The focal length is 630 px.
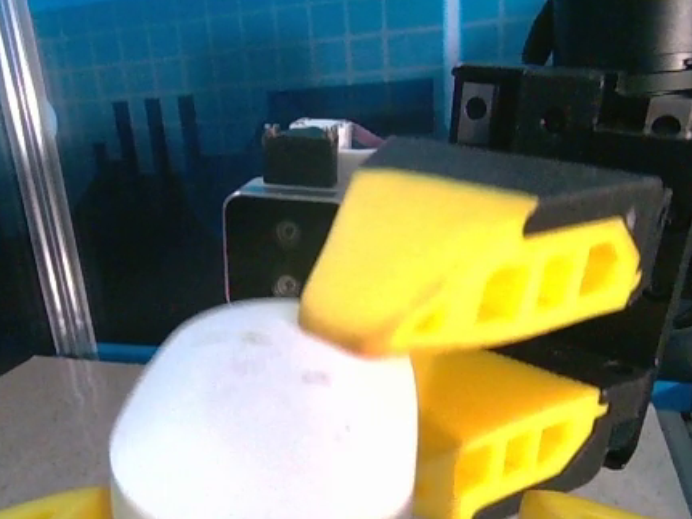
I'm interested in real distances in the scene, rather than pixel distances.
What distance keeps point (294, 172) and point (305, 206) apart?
0.036ft

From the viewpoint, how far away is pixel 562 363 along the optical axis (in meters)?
0.14

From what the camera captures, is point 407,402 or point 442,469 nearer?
point 407,402

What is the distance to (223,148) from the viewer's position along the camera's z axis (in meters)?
0.69

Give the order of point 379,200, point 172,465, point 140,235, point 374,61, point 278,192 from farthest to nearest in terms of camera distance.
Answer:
point 140,235 > point 374,61 > point 278,192 > point 379,200 > point 172,465

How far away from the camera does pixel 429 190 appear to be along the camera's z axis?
106 millimetres

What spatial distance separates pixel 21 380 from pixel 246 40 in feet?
1.51

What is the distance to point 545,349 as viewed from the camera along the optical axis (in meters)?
0.15

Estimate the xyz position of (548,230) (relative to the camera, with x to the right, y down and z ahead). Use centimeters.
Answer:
(3.3, -0.5, 10.4)

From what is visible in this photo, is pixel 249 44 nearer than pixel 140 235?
Yes

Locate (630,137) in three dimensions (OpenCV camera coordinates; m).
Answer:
(0.060, -0.026, 0.137)

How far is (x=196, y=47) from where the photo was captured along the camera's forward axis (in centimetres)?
67.3

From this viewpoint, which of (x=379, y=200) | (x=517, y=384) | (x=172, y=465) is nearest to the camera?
(x=172, y=465)

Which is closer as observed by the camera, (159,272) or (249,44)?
(249,44)

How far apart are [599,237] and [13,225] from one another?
2.541 ft

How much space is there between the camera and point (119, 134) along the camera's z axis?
727 millimetres

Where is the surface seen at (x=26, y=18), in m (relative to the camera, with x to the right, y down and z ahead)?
(-0.370, -0.279, 0.713)

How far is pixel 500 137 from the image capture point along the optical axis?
16.4cm

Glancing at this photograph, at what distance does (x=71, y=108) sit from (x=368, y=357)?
2.453 ft

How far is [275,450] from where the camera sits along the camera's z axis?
2.90 inches

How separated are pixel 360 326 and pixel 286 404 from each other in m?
0.02

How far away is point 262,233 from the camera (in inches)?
7.47

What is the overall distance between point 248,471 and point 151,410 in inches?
0.67
